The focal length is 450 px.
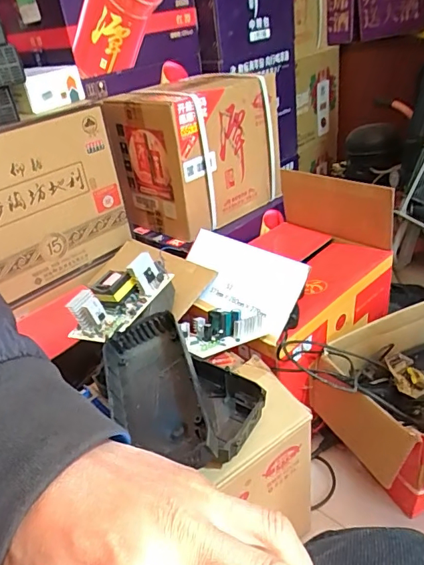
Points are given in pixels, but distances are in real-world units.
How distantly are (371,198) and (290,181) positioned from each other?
7.67 inches

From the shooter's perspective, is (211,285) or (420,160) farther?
(420,160)

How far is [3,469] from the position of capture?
0.212m

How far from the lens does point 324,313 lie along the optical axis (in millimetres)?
801

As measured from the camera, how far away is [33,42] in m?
0.926

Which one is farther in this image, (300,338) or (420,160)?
(420,160)

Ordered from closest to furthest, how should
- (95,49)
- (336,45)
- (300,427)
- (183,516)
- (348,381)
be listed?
(183,516) → (300,427) → (348,381) → (95,49) → (336,45)

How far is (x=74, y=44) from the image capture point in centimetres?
86.9

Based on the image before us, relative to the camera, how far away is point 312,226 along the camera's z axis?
1035 millimetres

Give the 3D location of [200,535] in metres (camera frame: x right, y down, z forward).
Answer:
(-0.005, 0.106, 0.190)

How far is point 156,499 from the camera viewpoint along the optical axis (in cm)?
20.3

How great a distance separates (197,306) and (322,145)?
39.05 inches

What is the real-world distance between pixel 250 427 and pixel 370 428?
27.2 cm

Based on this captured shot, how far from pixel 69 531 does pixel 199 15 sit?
1.041 m

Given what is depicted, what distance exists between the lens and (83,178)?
2.950 ft

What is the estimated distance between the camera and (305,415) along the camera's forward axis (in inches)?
23.30

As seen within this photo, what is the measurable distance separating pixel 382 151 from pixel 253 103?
54.9 cm

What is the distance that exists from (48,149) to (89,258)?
244 mm

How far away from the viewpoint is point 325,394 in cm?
81.9

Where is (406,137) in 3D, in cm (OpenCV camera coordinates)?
(53.1, -39.6, 123.9)

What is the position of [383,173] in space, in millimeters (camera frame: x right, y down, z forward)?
(510, -323, 1347)

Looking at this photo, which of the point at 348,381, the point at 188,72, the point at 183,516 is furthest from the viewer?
the point at 188,72
